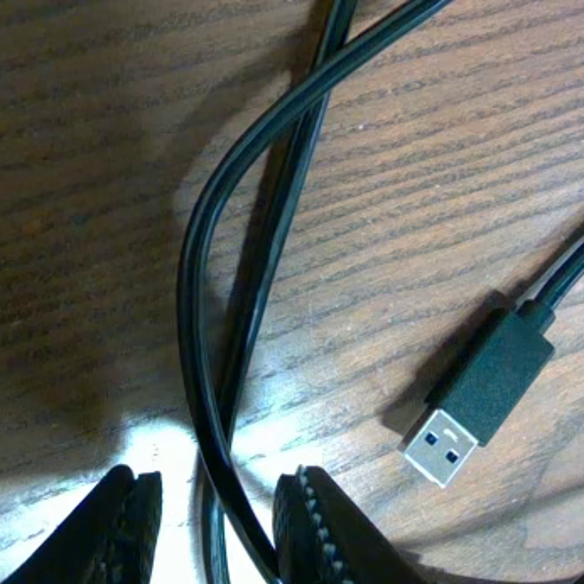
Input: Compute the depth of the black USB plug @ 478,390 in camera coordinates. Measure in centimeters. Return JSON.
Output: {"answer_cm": 12.2}
